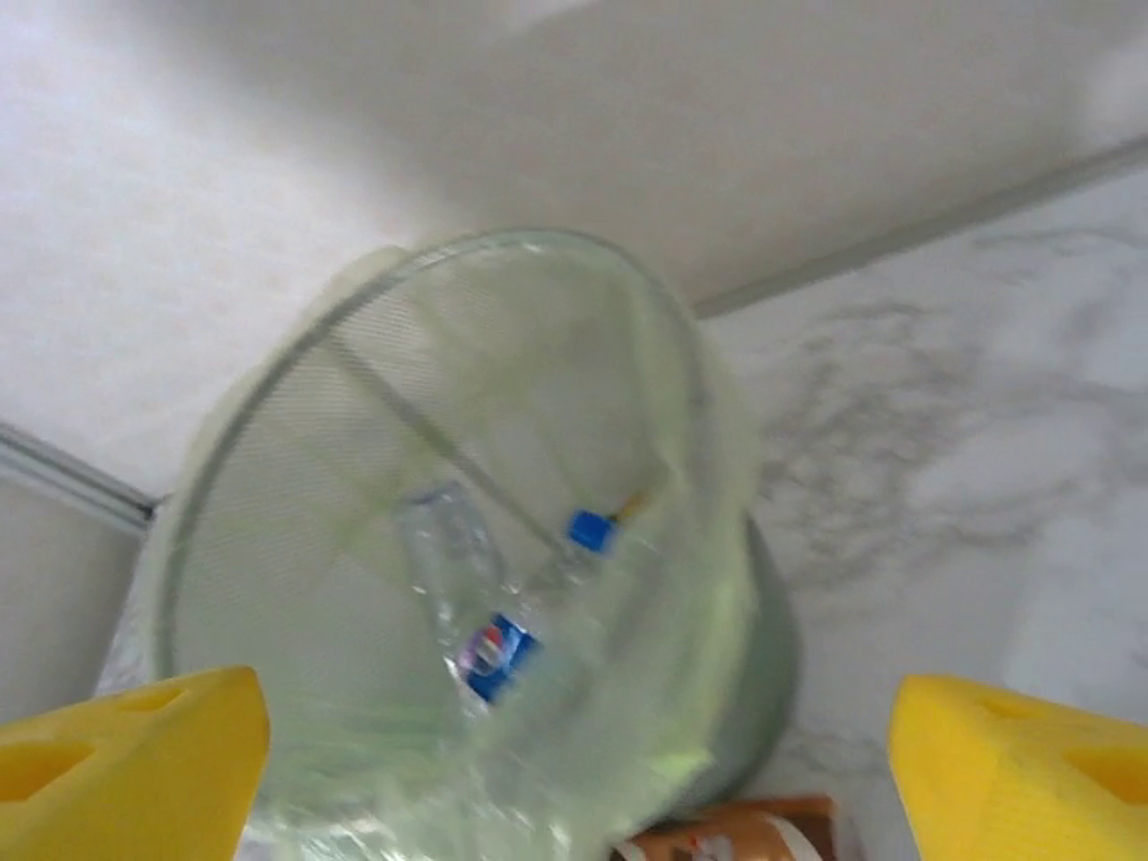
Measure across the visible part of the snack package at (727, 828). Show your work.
Physical size ≈ 10.7 cm
Opposite edges: (652, 828), (851, 828)
Apparent size = 851 - 652 = 199 px
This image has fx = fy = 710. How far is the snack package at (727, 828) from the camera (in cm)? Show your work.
Distance from the camera = focal length · physical size / apparent size = 710 · 10.7 / 199 = 38.2 cm
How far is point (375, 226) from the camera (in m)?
0.581
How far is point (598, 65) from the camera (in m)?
0.480
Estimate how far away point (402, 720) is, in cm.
38.9
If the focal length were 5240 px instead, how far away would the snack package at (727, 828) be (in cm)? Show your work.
Distance from the camera = focal length · physical size / apparent size = 5240 · 10.7 / 199 = 281.7 cm
